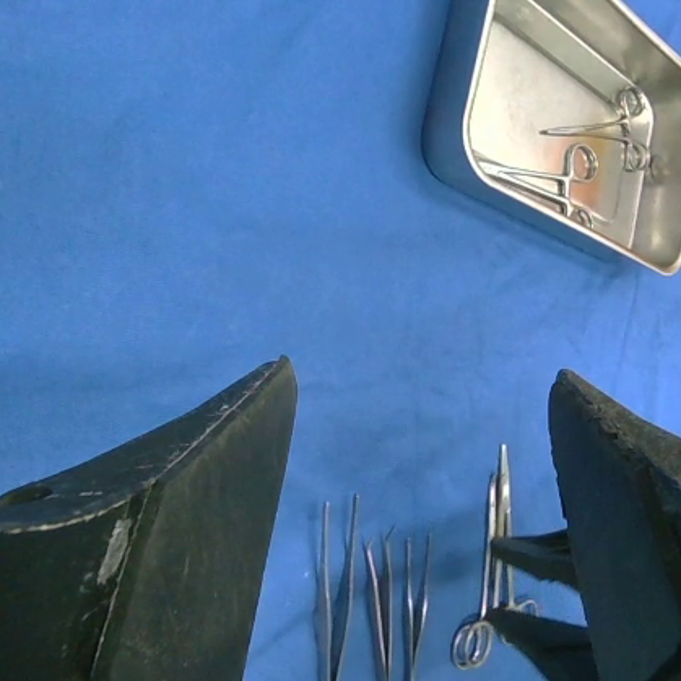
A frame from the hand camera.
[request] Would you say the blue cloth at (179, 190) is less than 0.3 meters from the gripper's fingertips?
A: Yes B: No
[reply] A
